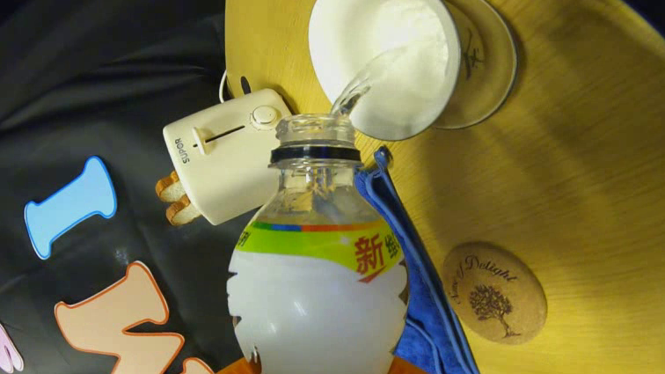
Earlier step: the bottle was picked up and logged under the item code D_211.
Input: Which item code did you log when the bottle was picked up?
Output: The bottle was logged under the item code D_211.
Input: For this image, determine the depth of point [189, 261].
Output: Roughly 56.2cm from the viewpoint.
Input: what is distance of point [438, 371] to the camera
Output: Around 23.9cm.
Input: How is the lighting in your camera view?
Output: Bright on the table, dark in the background
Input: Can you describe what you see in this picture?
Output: A plastic bottle is pouring clear liquid into a white cup on a wooden table, with a toy-like cream toaster, a blue cloth-like item and a round coaster with a tree design nearby.
